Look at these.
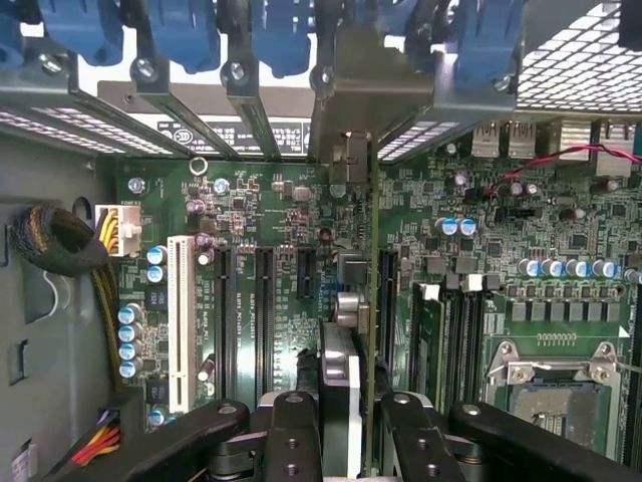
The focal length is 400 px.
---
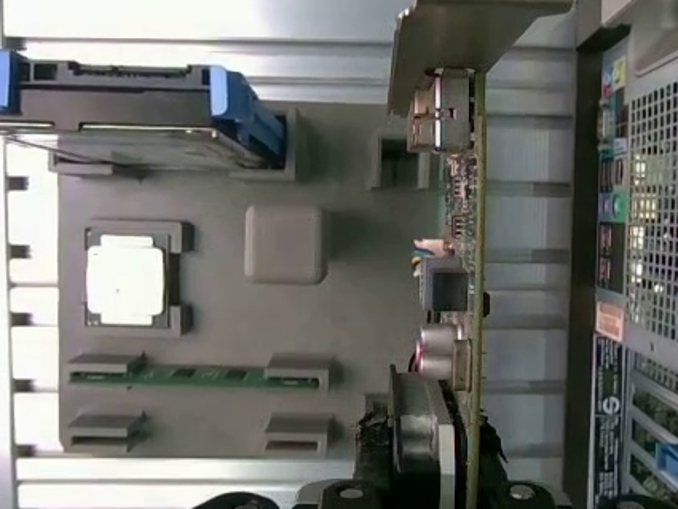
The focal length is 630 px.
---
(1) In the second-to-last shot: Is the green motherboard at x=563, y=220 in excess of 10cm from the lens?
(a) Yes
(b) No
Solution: (a) Yes
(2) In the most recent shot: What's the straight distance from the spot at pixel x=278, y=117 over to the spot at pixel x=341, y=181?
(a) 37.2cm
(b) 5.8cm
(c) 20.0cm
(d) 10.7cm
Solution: (b) 5.8cm
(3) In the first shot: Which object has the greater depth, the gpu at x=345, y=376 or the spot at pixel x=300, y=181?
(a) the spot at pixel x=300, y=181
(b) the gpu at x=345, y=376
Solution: (a) the spot at pixel x=300, y=181
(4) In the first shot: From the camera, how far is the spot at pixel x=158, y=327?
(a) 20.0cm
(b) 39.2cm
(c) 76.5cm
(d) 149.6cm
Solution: (a) 20.0cm
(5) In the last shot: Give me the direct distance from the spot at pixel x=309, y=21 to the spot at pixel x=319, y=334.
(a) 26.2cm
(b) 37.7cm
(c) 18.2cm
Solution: (c) 18.2cm
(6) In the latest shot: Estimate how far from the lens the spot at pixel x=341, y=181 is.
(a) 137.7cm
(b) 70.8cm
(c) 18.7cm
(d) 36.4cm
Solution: (d) 36.4cm
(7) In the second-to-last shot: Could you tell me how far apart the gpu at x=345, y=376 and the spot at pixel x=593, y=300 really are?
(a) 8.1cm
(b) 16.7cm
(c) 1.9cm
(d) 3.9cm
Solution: (b) 16.7cm
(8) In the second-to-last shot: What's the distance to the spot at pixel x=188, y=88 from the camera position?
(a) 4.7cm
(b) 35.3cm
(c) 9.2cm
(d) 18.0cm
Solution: (c) 9.2cm
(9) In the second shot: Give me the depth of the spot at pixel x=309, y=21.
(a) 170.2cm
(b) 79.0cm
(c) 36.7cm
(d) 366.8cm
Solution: (c) 36.7cm
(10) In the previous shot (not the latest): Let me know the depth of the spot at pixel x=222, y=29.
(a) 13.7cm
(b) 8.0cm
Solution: (b) 8.0cm
